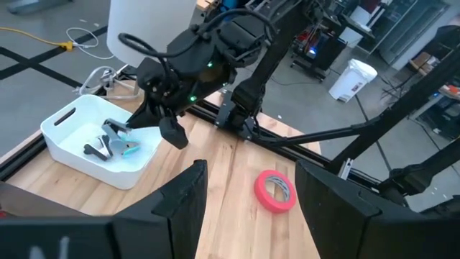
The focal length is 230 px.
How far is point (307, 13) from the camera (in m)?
0.489
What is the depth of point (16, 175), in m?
0.412
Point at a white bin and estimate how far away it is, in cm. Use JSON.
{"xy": [360, 73], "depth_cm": 341.1}
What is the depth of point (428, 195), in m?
2.846
